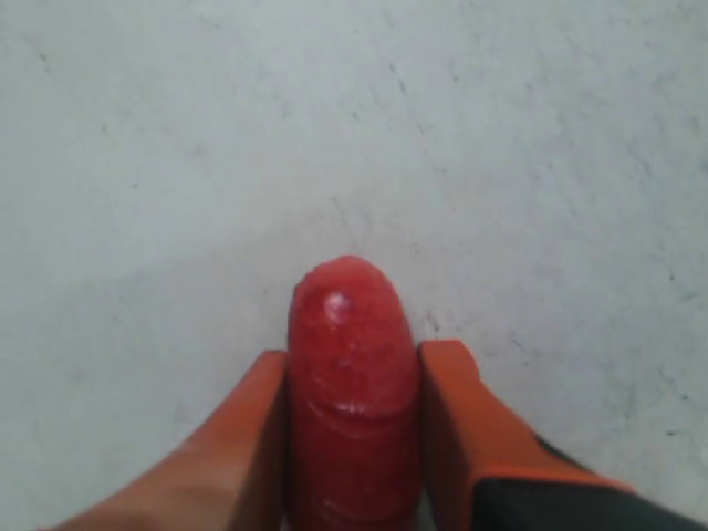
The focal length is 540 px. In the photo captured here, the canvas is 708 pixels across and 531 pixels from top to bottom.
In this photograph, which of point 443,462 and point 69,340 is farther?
point 69,340

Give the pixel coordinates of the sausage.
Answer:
(351, 431)

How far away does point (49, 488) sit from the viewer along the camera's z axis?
136mm

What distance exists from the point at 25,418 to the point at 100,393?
20 millimetres

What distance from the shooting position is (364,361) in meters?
0.10

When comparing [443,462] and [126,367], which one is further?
[126,367]

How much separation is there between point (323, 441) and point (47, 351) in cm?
8.7

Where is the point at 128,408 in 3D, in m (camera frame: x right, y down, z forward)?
(-0.054, 0.040, 0.133)

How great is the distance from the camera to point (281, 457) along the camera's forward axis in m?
0.08

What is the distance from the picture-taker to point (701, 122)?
123 mm

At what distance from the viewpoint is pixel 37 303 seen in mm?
133

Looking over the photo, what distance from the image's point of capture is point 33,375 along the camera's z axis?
0.13 meters

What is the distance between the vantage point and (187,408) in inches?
5.19

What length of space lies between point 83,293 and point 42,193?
2.6 cm

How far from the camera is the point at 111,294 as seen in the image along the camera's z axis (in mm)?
132

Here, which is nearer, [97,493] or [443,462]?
[443,462]

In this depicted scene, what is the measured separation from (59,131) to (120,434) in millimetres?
75

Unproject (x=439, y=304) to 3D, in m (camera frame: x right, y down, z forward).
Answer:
(0.020, 0.015, 0.127)
